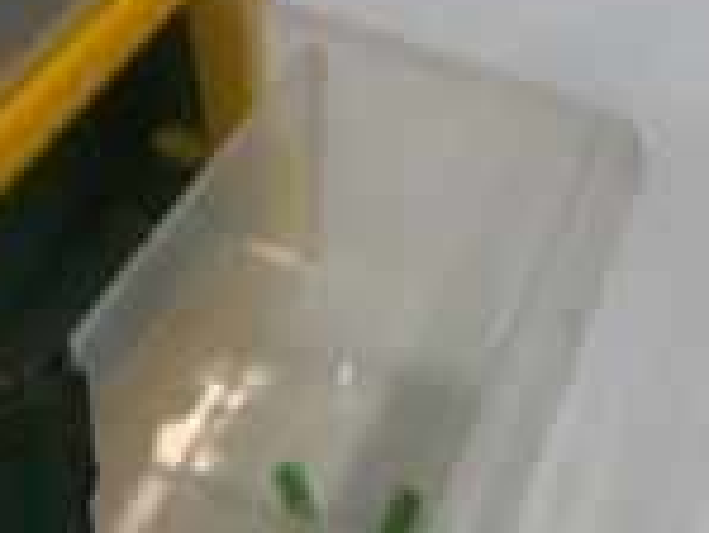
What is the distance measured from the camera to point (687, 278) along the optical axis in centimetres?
32.5

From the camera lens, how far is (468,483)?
158 millimetres

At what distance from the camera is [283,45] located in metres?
0.247

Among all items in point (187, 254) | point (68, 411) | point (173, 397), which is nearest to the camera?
point (68, 411)

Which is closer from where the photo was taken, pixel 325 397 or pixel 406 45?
pixel 406 45

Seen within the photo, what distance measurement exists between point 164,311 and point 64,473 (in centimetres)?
12.6

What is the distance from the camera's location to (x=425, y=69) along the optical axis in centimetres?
23.4

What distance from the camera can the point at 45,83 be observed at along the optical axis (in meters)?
0.197

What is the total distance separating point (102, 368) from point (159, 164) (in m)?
0.121

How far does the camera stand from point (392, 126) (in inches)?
9.80

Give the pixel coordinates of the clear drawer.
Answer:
(421, 254)

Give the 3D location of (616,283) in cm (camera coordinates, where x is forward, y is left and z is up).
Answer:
(32.4, -8.4, -0.5)

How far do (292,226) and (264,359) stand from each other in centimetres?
4.5

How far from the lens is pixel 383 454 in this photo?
280 millimetres

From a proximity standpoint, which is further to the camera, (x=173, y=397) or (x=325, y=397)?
(x=325, y=397)

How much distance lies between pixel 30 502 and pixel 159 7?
15.9 centimetres

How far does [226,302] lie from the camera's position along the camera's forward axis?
0.266 metres

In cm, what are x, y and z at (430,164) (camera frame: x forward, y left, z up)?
(25.2, -1.9, 2.4)
